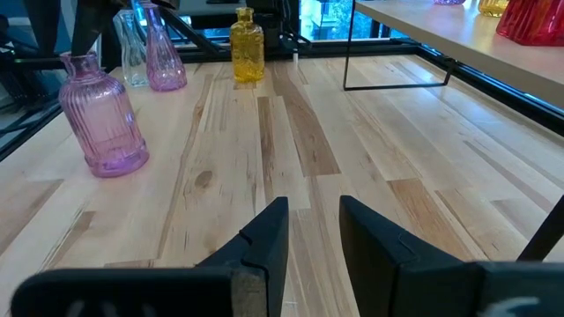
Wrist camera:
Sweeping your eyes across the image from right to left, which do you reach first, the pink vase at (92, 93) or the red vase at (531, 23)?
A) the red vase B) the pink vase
A)
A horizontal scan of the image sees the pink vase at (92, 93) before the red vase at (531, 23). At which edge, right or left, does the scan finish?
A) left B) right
B)
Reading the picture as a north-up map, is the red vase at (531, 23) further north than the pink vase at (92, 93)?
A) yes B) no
A)
